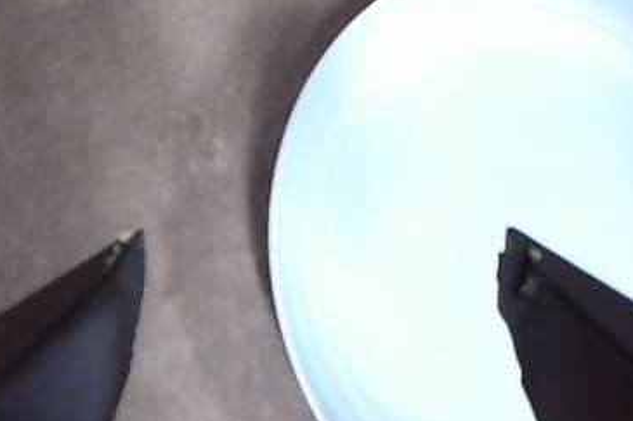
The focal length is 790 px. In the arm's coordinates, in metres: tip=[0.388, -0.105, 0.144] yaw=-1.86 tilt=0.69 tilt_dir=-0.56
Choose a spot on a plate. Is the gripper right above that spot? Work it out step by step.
Plate: at (543, 96)
Going straight down, the gripper lands at: (236, 299)
Gap right in the image: about 0.112 m
Gap up in the image: about 0.073 m
Image right, in the arm's axes = (cos(yaw), sin(yaw)) = (cos(-1.86), sin(-1.86)) = (-0.285, -0.958)
Image up, in the arm's axes = (-sin(yaw), cos(yaw)) = (0.958, -0.285)
Move = gap right * image right + gap up * image up = 0.112 * (-0.285, -0.958) + 0.073 * (0.958, -0.285) = (0.038, -0.128) m
Goal = tip + move = (0.388, -0.105) + (0.038, -0.128) = (0.426, -0.233) m
Distance to move = sqrt(0.038^2 + (-0.128)^2) = 0.134 m
Lined up (within 0.02 m)? 0.134 >= 0.02, so no
